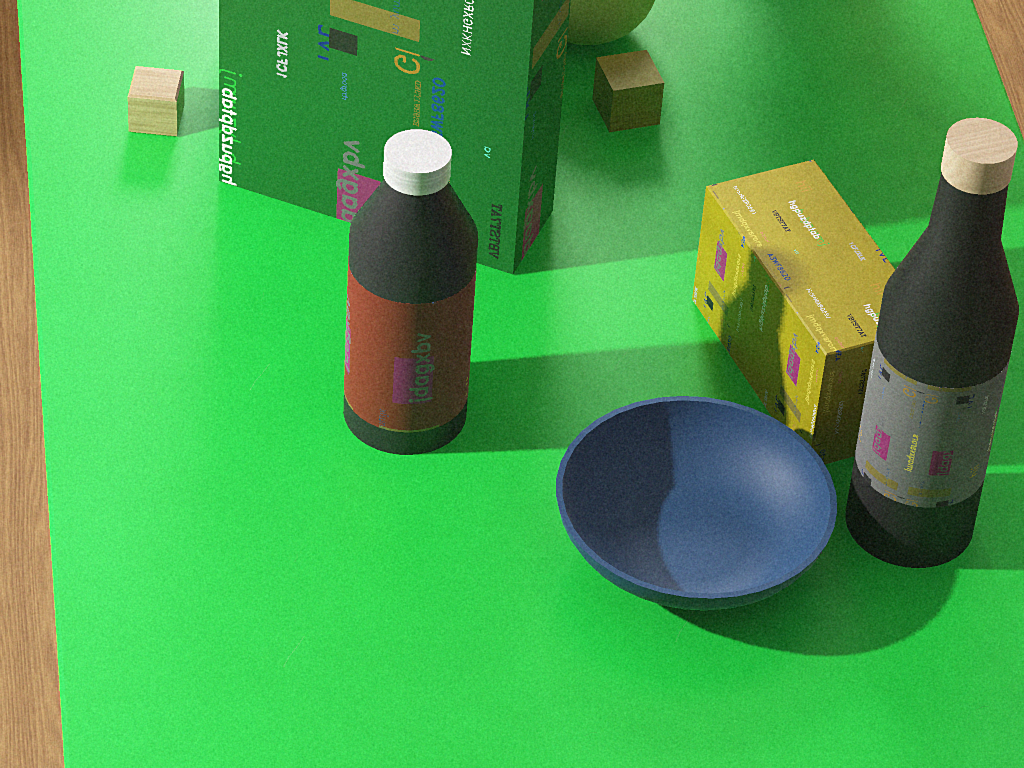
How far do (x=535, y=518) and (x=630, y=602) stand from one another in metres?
0.066

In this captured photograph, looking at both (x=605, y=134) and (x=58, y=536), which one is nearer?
(x=58, y=536)

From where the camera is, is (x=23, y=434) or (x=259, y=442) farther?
(x=23, y=434)

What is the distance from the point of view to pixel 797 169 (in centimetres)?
174.1

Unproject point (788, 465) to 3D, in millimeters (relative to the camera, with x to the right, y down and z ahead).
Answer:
(128, 38, 1672)

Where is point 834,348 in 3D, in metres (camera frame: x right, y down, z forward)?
(0.147, -0.016, 1.651)

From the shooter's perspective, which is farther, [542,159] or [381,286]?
[542,159]

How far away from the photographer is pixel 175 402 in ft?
5.607

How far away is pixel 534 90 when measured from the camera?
1.718 metres

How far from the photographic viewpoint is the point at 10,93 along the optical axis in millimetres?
3128

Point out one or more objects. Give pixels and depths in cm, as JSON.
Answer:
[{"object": "block", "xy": [628, 90], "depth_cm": 185.4}]

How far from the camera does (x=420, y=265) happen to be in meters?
1.613

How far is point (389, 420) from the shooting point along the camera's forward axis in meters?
1.678

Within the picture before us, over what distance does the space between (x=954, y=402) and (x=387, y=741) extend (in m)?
0.289

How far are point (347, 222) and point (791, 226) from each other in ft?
0.774

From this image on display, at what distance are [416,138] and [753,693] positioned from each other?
0.945 feet

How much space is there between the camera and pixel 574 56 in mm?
1914

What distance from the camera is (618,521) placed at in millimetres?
1663
